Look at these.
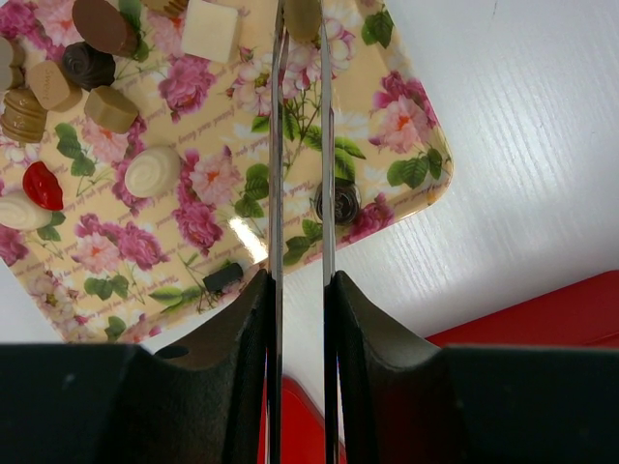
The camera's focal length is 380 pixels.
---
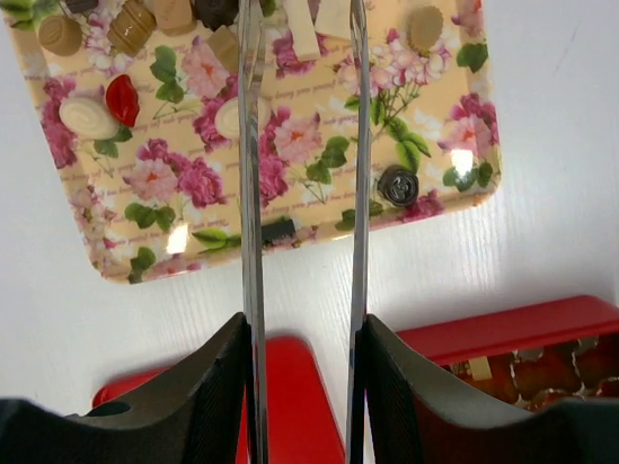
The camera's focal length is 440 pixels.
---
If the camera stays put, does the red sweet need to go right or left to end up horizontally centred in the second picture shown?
right
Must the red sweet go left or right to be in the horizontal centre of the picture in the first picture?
right
